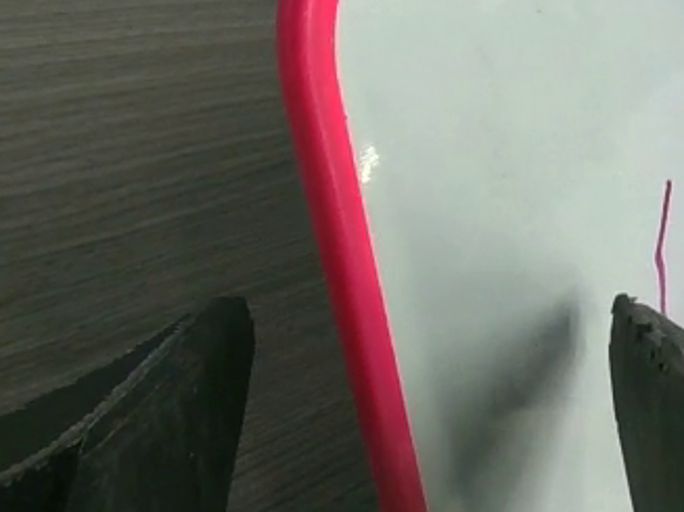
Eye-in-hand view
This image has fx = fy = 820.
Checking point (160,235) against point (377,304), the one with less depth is point (377,304).
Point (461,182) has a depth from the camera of 12.2 centimeters.
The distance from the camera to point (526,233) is 13.6 centimeters.
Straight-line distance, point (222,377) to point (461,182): 4.8 centimeters.
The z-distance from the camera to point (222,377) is 13.3 centimeters.
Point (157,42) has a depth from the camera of 29.5 centimeters.
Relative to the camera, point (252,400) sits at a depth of 26.3 centimeters.
